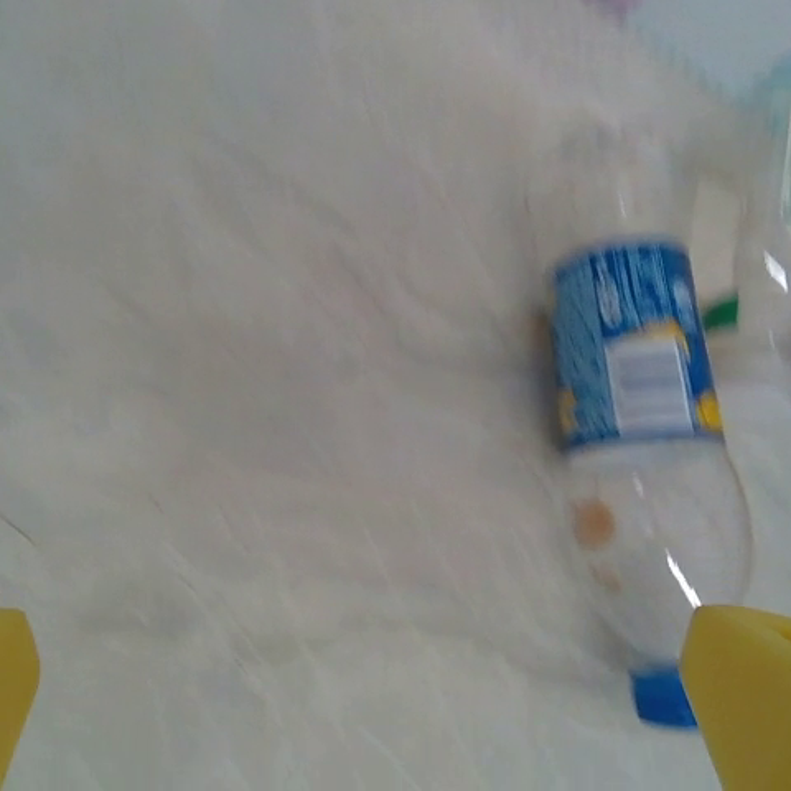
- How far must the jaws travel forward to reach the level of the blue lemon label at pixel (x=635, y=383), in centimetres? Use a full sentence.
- Along where the gripper points, the separation between its tips and the blue lemon label at pixel (x=635, y=383) is 14.1 centimetres.
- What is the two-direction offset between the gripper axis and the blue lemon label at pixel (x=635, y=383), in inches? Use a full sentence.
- The in-plane displacement from the gripper axis to the blue lemon label at pixel (x=635, y=383) amounts to 3.9 inches right and 0.9 inches down.
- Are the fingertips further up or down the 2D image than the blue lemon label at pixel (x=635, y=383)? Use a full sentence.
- In the 2D image, the fingertips appear further down.
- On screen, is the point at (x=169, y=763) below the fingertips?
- Yes.
